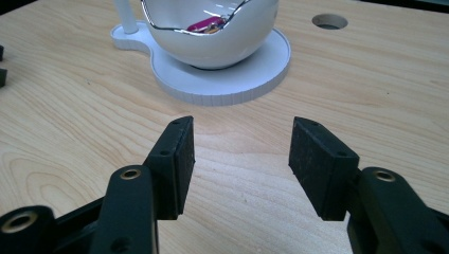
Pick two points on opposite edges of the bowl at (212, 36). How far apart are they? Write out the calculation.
Physical size: about 11.2 cm
Edge pixels: (151, 34), (268, 34)
Size in the image = 268 - 151 = 117 px
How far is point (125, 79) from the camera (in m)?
0.28
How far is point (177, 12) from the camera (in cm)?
27.5
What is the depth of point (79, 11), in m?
0.42
